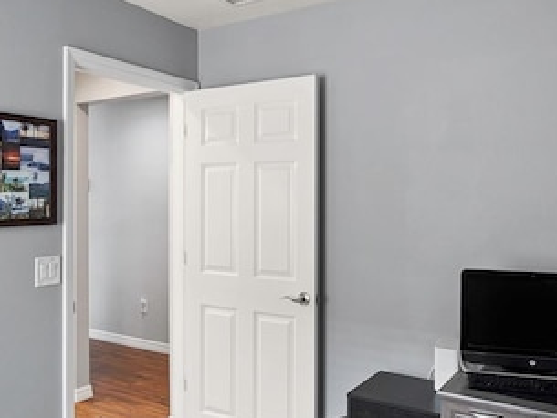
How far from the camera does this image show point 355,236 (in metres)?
2.98

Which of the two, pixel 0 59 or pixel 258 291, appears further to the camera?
pixel 258 291

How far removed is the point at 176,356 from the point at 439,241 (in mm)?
1761

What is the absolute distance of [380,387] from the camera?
8.53 ft

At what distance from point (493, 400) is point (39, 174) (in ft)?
6.85

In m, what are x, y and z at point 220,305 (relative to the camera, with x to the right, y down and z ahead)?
(-0.35, 0.56, 3.23)

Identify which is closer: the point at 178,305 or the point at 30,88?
the point at 30,88

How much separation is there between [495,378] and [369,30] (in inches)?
70.4

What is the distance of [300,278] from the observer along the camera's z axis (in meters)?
2.98

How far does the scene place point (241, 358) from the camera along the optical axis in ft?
10.4

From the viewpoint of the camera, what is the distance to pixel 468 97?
2715 mm

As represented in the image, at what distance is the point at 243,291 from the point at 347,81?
1.28 metres

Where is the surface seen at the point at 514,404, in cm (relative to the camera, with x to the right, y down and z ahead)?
(82, 69, 201)

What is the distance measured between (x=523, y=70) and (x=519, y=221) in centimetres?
69

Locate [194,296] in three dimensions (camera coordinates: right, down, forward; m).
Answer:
(-0.51, 0.53, 3.33)

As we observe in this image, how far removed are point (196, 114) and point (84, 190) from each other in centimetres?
156

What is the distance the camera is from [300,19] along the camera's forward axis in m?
3.14

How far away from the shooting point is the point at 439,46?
2.78m

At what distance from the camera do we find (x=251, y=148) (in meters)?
3.13

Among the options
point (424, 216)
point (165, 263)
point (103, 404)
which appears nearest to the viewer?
point (424, 216)

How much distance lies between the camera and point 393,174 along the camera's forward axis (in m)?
2.88

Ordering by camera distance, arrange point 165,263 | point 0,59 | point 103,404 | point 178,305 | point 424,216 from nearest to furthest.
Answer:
point 0,59 < point 424,216 < point 178,305 < point 103,404 < point 165,263

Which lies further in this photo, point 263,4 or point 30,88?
point 263,4
